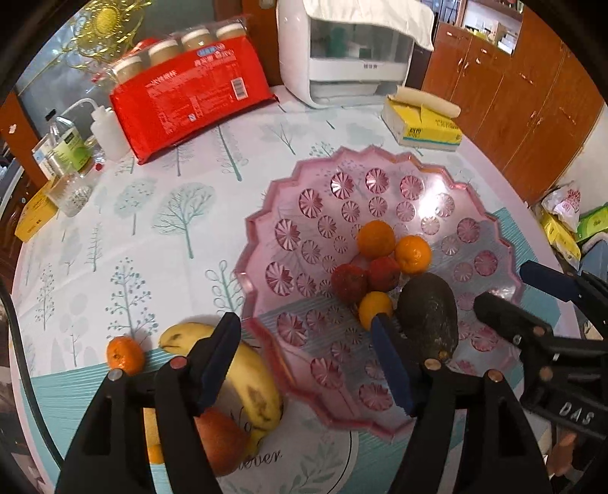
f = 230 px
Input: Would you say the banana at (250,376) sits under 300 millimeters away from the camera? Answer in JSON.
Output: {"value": true}
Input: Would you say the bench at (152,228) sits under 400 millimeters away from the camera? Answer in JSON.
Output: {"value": true}
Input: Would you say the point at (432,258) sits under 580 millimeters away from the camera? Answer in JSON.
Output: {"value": true}
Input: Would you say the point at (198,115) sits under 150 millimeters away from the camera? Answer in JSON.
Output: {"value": false}
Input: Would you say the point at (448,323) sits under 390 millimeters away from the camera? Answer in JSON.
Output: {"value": true}
